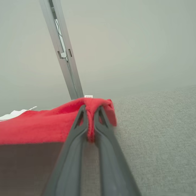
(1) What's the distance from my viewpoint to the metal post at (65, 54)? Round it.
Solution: The metal post at (65, 54) sits about 0.62 meters away.
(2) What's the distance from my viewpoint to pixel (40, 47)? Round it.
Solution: Pixel (40, 47) sits about 0.60 meters away.
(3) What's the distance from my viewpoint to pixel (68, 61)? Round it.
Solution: Pixel (68, 61) sits about 0.64 meters away.
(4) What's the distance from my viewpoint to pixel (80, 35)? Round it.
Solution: Pixel (80, 35) sits about 0.58 meters away.
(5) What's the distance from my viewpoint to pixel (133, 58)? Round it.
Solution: Pixel (133, 58) sits about 0.63 meters away.
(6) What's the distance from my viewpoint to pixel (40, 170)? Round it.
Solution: Pixel (40, 170) sits about 0.22 meters away.
